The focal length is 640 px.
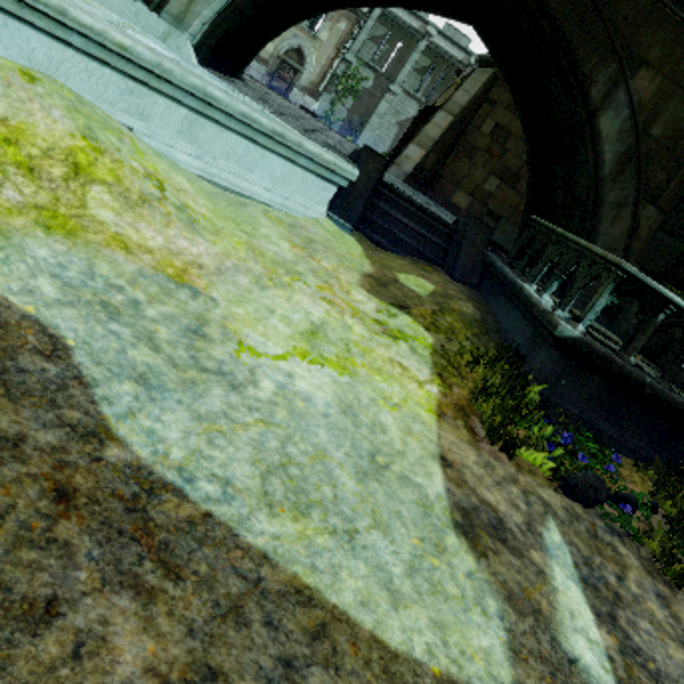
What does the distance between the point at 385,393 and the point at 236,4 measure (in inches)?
286

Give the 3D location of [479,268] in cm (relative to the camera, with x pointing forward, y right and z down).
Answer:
(1072, 237, -128)

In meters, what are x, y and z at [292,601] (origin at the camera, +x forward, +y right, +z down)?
(2.94, -0.21, 1.15)

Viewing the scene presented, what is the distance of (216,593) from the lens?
108 inches

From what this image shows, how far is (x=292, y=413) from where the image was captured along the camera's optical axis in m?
4.31

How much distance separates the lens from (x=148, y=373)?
377 centimetres

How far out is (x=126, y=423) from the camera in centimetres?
332

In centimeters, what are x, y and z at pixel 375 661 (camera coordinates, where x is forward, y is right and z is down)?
(292, 16, 142)

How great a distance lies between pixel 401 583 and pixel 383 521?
1.48ft

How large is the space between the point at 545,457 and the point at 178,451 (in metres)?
3.69

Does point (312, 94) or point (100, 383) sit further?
point (312, 94)

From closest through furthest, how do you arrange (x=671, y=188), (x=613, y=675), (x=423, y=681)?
(x=423, y=681)
(x=613, y=675)
(x=671, y=188)

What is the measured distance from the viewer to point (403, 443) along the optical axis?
15.9ft

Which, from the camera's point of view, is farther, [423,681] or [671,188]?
[671,188]

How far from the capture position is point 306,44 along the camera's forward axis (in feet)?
128

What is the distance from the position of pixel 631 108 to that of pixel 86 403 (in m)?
9.74

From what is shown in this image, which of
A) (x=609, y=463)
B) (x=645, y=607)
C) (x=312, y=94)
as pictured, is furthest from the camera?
(x=312, y=94)

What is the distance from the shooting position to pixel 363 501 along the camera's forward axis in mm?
3945

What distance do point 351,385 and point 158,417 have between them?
199cm

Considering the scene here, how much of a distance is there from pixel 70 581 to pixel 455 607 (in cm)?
210

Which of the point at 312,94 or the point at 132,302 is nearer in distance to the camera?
the point at 132,302

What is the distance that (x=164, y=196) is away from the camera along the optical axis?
609 cm

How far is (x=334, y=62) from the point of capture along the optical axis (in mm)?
39372
